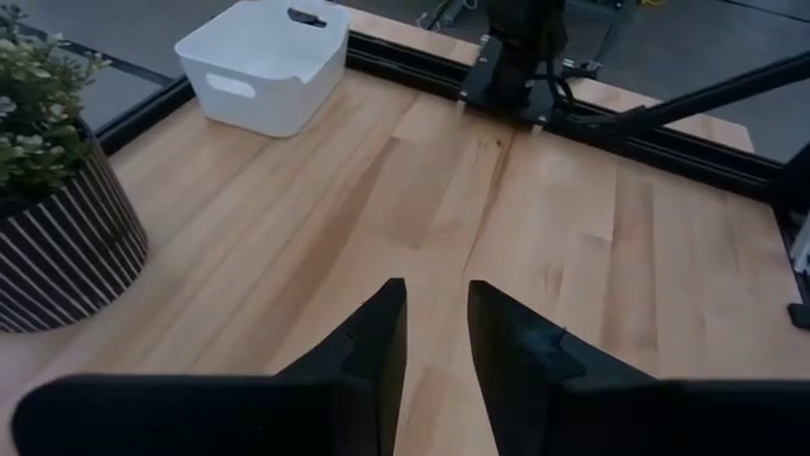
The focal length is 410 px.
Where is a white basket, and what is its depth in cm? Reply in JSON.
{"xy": [262, 61], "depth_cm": 55.9}
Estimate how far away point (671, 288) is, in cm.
40.8
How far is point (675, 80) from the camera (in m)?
2.553
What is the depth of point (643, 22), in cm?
309.8
